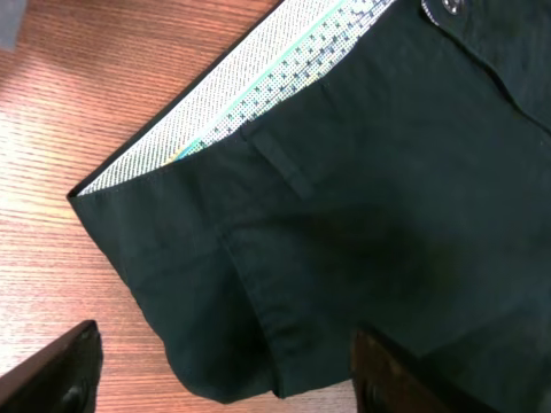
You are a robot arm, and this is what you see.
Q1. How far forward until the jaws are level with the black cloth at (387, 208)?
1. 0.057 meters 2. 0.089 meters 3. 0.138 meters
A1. 3.

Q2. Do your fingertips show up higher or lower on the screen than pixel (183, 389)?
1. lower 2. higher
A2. 2.

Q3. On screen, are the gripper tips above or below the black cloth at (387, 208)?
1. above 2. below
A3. 2.

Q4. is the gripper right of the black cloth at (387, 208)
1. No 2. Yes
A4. 1.

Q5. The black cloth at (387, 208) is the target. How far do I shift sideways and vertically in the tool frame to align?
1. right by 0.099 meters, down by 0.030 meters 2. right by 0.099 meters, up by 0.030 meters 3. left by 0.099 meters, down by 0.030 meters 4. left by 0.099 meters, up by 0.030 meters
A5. 1.

